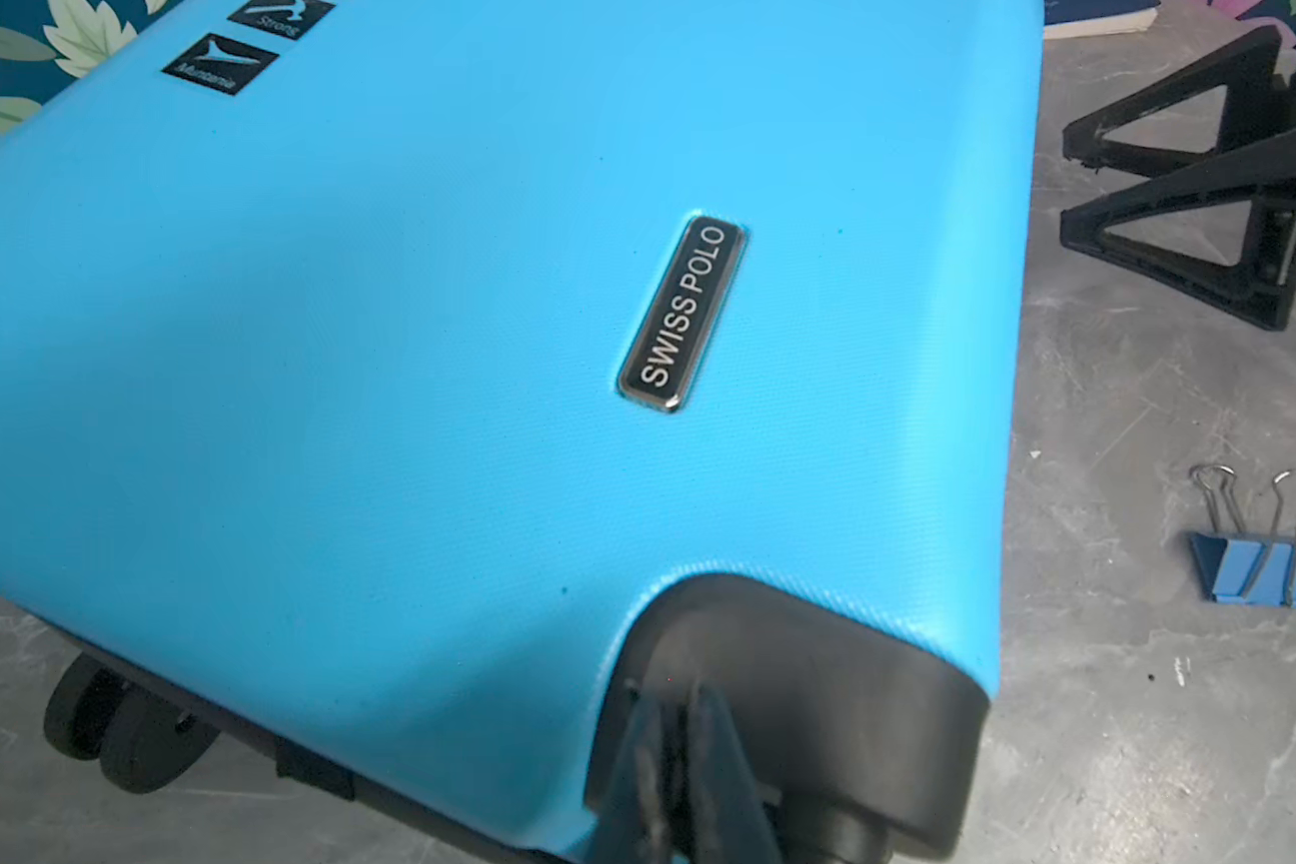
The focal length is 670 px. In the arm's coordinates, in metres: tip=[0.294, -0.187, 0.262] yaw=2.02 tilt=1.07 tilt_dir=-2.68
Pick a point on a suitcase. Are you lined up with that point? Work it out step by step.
Suitcase: at (489, 205)
Going straight down, the gripper lands at: (680, 732)
Offset right in the image ~ -0.044 m
Offset up in the image ~ 0.101 m
Image right, in the arm's axes = (cos(yaw), sin(yaw)) = (cos(2.02), sin(2.02)) = (-0.434, 0.901)
Image up, in the arm's axes = (-sin(yaw), cos(yaw)) = (-0.901, -0.434)
Move = offset right * image right + offset up * image up = -0.044 * (-0.434, 0.901) + 0.101 * (-0.901, -0.434) = (-0.072, -0.083) m
Goal = tip + move = (0.294, -0.187) + (-0.072, -0.083) = (0.222, -0.270) m
Length of the move = sqrt((-0.072)**2 + (-0.083)**2) = 0.110 m
Lined up (within 0.02 m)? 0.110 >= 0.02, so no
